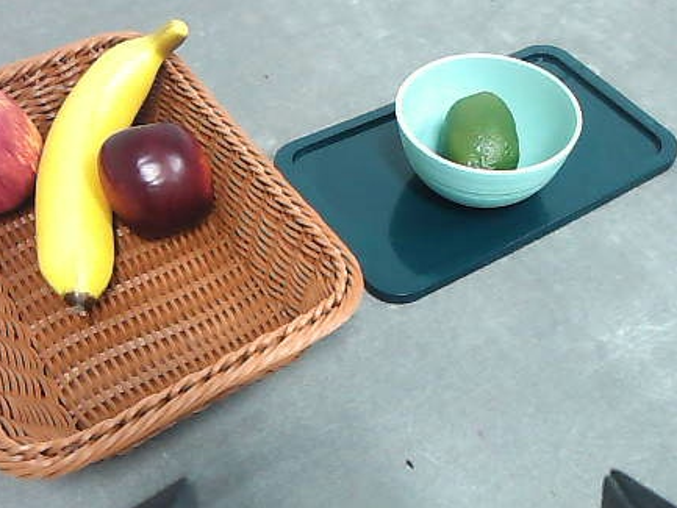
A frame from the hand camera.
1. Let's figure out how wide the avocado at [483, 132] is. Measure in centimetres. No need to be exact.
I'd say 5 centimetres.
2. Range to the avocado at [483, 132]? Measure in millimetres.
The avocado at [483, 132] sits about 461 millimetres away.
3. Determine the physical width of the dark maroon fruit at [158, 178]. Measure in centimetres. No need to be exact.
I'd estimate 6 centimetres.
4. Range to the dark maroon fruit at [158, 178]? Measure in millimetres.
Estimated at 406 millimetres.
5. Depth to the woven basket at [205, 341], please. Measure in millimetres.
I'd estimate 408 millimetres.
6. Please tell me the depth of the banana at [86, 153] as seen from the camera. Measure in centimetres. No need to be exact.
Looks like 43 centimetres.
